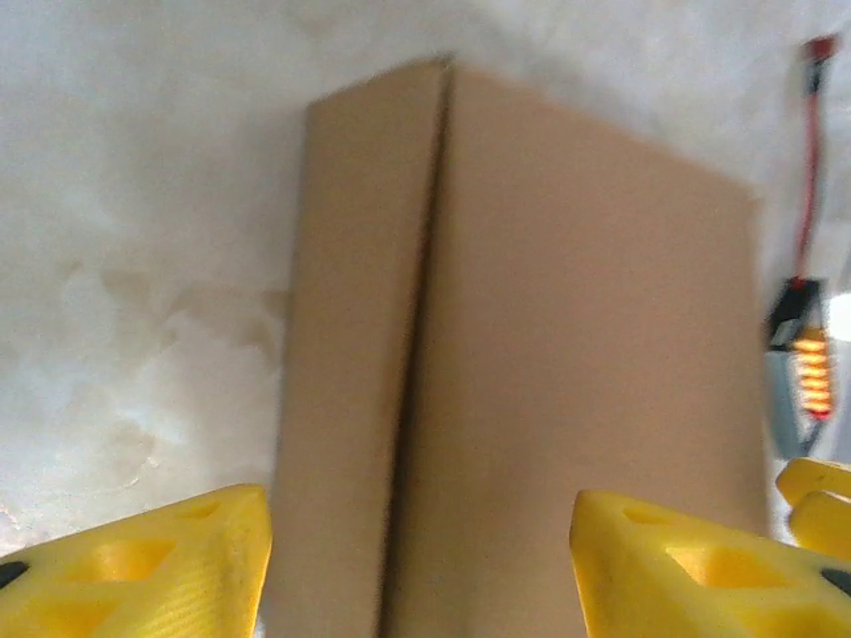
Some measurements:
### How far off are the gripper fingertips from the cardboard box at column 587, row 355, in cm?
5.9 centimeters in a straight line.

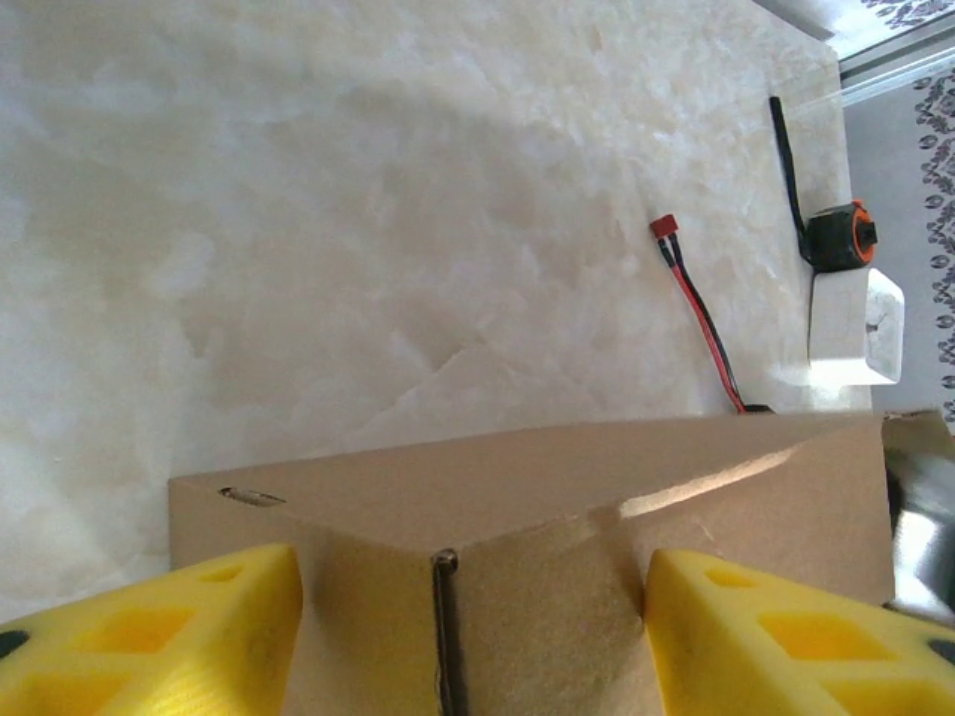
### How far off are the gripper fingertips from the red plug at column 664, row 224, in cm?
30.2 centimeters in a straight line.

